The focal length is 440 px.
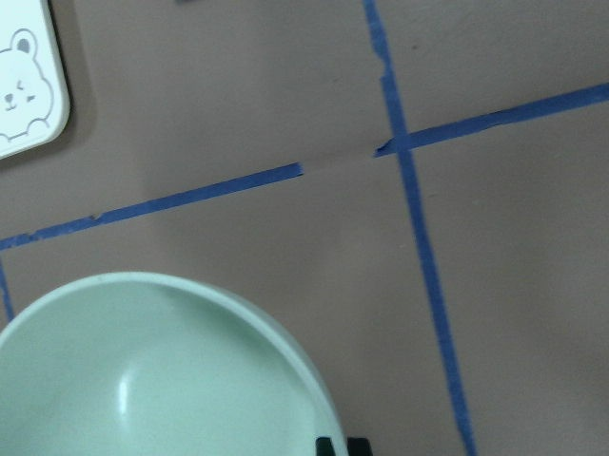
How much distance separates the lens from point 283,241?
0.324 m

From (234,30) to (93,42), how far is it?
13.0cm

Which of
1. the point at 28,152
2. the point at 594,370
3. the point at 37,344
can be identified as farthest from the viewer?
the point at 28,152

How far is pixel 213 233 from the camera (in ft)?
1.125

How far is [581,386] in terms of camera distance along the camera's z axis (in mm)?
270

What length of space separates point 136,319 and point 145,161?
0.202 m

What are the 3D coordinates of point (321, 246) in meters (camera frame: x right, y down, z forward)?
(0.011, 0.014, 0.315)

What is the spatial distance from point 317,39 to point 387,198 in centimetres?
11.9

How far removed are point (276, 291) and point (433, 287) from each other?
0.373 feet

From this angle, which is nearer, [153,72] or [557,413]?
[557,413]

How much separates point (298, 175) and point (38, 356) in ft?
0.633

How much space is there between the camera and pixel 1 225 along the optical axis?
41.8 centimetres

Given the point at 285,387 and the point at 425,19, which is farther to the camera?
the point at 425,19

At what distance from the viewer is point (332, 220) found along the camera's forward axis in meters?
0.310

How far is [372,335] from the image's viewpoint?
31.0 centimetres

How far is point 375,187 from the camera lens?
29.8cm

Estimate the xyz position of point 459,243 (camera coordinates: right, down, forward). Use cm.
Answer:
(9.9, 1.1, 28.5)

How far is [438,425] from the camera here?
0.987 ft

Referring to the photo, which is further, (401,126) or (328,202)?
(328,202)

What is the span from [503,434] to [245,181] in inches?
9.73

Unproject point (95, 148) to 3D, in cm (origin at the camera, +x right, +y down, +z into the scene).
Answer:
(-17.7, -6.6, 37.1)

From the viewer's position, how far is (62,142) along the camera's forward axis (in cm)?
38.2

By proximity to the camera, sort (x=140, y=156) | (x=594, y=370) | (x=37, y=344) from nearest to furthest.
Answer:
(x=37, y=344), (x=594, y=370), (x=140, y=156)
